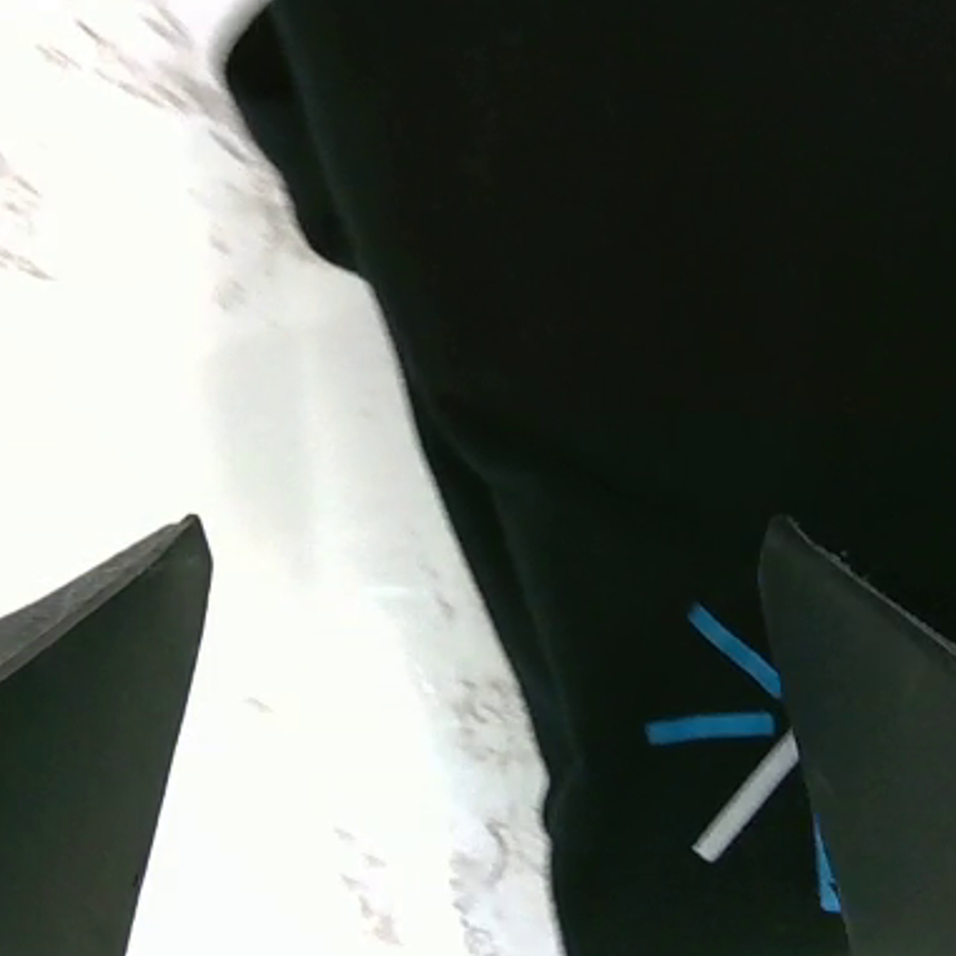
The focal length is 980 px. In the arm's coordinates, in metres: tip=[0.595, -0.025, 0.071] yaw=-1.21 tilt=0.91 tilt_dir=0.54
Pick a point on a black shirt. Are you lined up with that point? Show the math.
Black shirt: pixel (826, 186)
Spot straight below the gripper: (507, 538)
Error right in the image ≈ 0.053 m
Error up in the image ≈ 0.058 m
Image right, in the arm's axes = (cos(yaw), sin(yaw)) = (cos(-1.21), sin(-1.21)) = (0.353, -0.936)
Image up, in the arm's axes = (-sin(yaw), cos(yaw)) = (0.936, 0.353)
Move = error right · image right + error up · image up = 0.053 · (0.353, -0.936) + 0.058 · (0.936, 0.353) = (0.073, -0.029) m
Goal = tip + move = (0.595, -0.025) + (0.073, -0.029) = (0.668, -0.054) m
Distance to move = √(0.073² + (-0.029)²) = 0.079 m
Lined up (within 0.02 m)? 0.079 ≥ 0.02, so no
